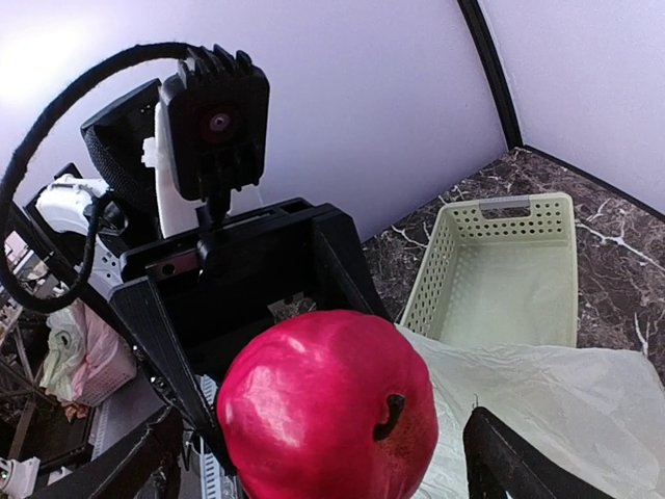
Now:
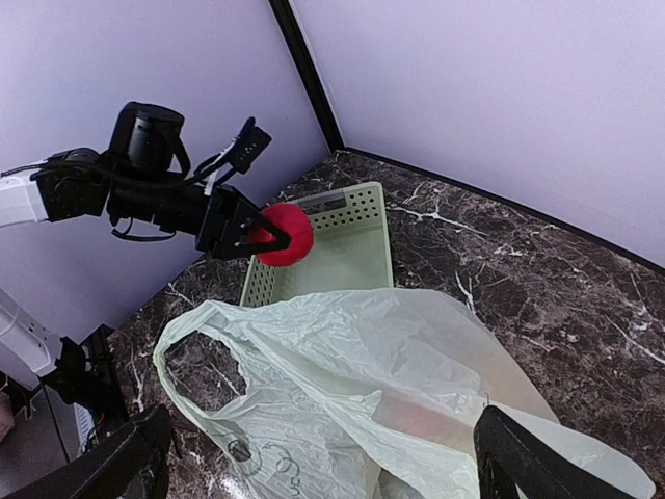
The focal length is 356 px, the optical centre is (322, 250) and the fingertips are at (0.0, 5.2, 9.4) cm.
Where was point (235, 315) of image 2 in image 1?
[427, 352]
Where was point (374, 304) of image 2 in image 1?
[582, 367]
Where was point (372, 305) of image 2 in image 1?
[579, 368]
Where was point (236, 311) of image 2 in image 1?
[427, 346]
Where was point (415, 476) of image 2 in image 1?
out of view
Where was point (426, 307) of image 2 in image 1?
[628, 376]
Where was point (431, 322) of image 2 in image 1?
[631, 395]
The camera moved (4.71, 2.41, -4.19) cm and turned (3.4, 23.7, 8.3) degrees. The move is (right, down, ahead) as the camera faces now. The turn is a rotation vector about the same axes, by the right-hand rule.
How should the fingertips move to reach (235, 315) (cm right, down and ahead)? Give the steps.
In image 1: (427, 352)
Lens distortion: too large to triangulate
Estimated depth ≈ 25.6 cm
Right of the camera ≈ -6.5 cm
Down from the camera ≈ 4.8 cm
From the fingertips = (right, down, depth) − fingertips = (-6.5, 4.8, 25.6) − (0.0, 5.2, 9.4) = (-6.5, -0.4, 16.2) cm
If I closed now, would that point be between the fingertips? no
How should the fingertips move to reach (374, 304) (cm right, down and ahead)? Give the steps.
In image 1: (582, 367)
Lens distortion: too large to triangulate
Estimated depth ≈ 24.6 cm
Right of the camera = (x − centre x) × depth ÷ focal length = (374 − 322) × 24.6 ÷ 356 = 3.6 cm
Down from the camera = (y − centre y) × depth ÷ focal length = (304 − 250) × 24.6 ÷ 356 = 3.7 cm
From the fingertips = (right, down, depth) − fingertips = (3.6, 3.7, 24.6) − (0.0, 5.2, 9.4) = (3.6, -1.5, 15.2) cm
If I closed now, would that point be between the fingertips? no
